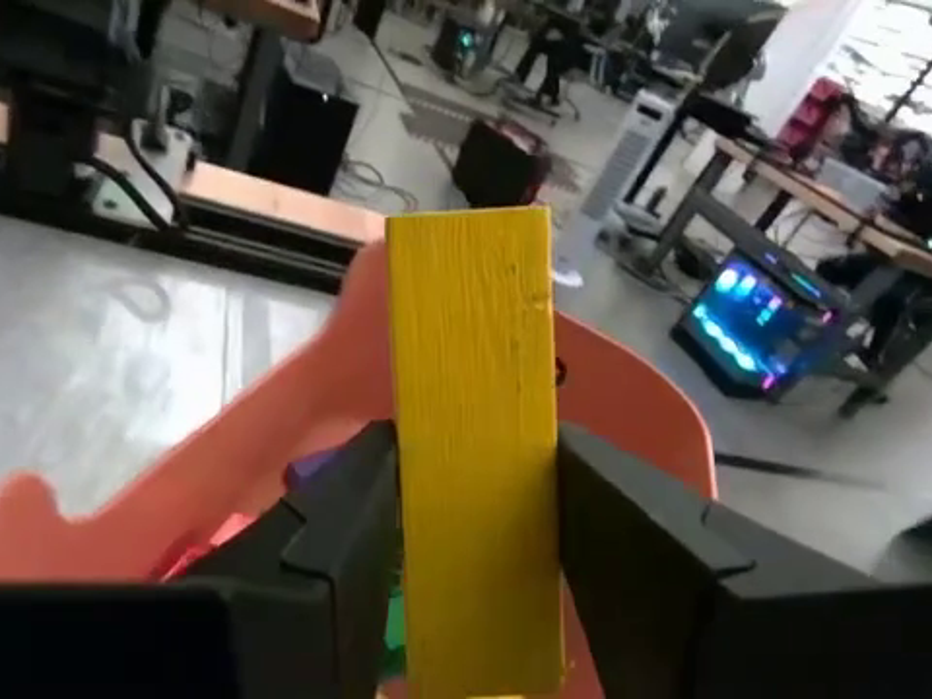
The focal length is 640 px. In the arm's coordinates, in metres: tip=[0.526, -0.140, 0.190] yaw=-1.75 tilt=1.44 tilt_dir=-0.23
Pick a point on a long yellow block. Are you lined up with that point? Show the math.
Long yellow block: pixel (472, 437)
Where the gripper would land if lowered straight down: (462, 456)
Error right in the image ~ -0.003 m
Error up in the image ~ -0.009 m (as if seen from straight overhead; perspective puts the point's pixel above the landing spot)
Image right, in the arm's axes = (cos(yaw), sin(yaw)) = (cos(-1.75), sin(-1.75)) = (-0.178, -0.984)
Image up, in the arm's axes = (-sin(yaw), cos(yaw)) = (0.984, -0.178)
Move = error right * image right + error up * image up = -0.003 * (-0.178, -0.984) + (-0.009) * (0.984, -0.178) = (-0.008, 0.005) m
Target = tip + move = (0.526, -0.140) + (-0.008, 0.005) = (0.518, -0.135) m
Length of the move = sqrt((-0.008)**2 + 0.005**2) = 0.009 m
Lined up (within 0.02 m)? 0.009 < 0.02, so yes
